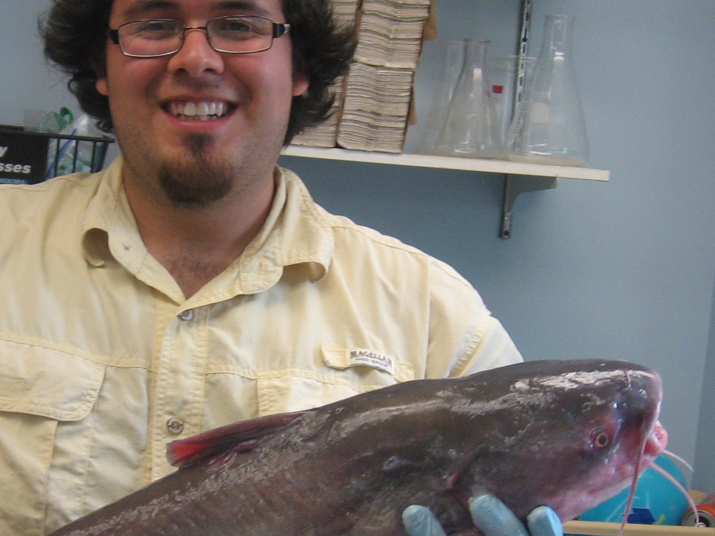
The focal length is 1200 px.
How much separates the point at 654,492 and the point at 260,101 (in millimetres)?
1634

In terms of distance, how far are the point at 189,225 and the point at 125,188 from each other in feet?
0.35

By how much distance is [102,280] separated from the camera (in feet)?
4.90

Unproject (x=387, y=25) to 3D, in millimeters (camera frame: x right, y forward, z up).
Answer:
(58, 2667, 521)

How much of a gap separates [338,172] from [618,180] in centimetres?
70

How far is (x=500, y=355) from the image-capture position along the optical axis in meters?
1.61

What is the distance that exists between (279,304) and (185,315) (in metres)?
0.13

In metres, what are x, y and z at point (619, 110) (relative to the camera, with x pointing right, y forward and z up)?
(0.63, 3.10, 0.38)

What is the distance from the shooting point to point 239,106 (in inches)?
59.5

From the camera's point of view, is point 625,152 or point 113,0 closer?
point 113,0

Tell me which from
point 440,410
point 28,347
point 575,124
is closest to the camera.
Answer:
point 440,410

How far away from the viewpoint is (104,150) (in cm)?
262

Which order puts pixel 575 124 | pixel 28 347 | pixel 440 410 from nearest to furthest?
pixel 440 410 < pixel 28 347 < pixel 575 124

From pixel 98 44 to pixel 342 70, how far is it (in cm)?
37

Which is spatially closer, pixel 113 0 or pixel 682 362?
pixel 113 0

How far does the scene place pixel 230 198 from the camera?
1.52 m

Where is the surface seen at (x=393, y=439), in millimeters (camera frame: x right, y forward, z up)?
(33, 1129, -160)

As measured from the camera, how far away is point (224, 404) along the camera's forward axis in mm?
1447

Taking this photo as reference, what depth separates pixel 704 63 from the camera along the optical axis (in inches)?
124

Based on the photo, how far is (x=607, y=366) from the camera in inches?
47.9

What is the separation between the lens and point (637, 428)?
3.90ft

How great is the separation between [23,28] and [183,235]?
55.7 inches

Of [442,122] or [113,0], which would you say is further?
[442,122]
